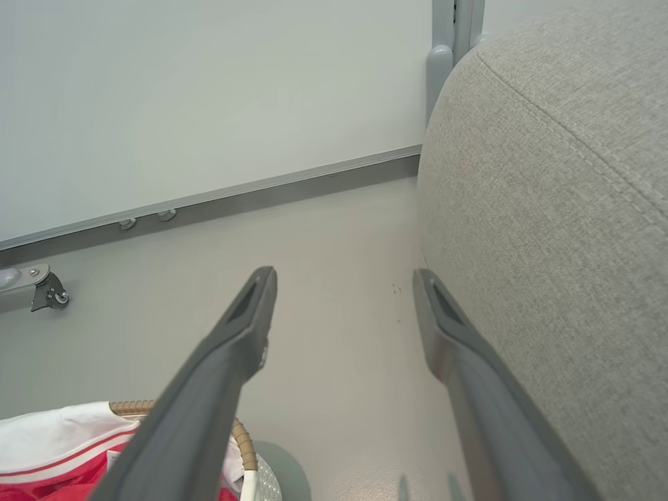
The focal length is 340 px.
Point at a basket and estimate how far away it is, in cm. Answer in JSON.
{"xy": [259, 482], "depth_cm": 25.4}
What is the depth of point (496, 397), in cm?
6.7
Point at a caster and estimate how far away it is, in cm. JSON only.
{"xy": [51, 296], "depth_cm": 59.7}
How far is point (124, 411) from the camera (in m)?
0.303
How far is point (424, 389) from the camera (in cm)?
41.1
